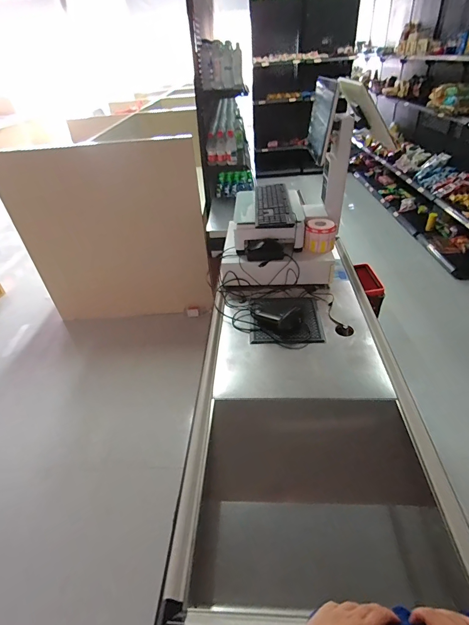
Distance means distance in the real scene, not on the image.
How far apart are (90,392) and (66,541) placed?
0.789 m

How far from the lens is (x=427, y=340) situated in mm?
2115

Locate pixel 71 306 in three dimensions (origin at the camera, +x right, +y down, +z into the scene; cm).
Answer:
(-121.5, -4.2, 246.2)

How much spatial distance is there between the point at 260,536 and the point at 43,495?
1.667 meters

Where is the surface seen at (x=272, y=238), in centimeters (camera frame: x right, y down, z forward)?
(13.9, -27.1, 121.1)

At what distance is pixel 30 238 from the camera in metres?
2.155

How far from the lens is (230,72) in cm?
181.3

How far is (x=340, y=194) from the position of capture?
1209 millimetres

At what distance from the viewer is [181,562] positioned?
60.1 centimetres

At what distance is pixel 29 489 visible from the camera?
1810 mm

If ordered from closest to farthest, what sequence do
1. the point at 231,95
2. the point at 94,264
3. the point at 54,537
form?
the point at 54,537, the point at 231,95, the point at 94,264

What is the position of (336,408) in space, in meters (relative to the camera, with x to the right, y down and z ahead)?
(0.451, 0.424, 1.461)

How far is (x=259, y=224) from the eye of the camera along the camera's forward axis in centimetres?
112.7

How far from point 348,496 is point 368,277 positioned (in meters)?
1.255

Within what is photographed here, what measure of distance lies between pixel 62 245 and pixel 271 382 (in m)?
2.005

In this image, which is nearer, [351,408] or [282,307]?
[282,307]

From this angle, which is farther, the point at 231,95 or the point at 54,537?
the point at 231,95

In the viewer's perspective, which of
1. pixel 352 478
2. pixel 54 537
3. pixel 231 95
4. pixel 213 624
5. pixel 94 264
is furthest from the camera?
pixel 94 264

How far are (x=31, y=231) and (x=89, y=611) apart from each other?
6.992ft

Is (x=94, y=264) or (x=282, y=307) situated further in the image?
(x=94, y=264)

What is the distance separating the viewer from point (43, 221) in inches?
85.75

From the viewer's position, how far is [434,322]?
2121 millimetres

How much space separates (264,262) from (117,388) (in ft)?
4.713
